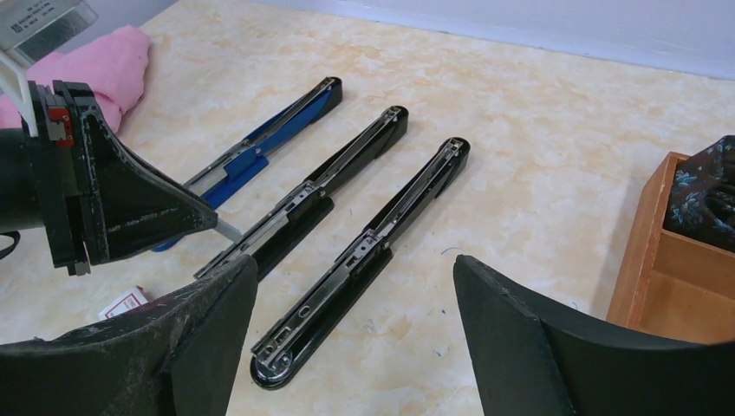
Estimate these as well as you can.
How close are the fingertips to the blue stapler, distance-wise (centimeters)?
The blue stapler is located 29.9 centimeters from the end effector's fingertips.
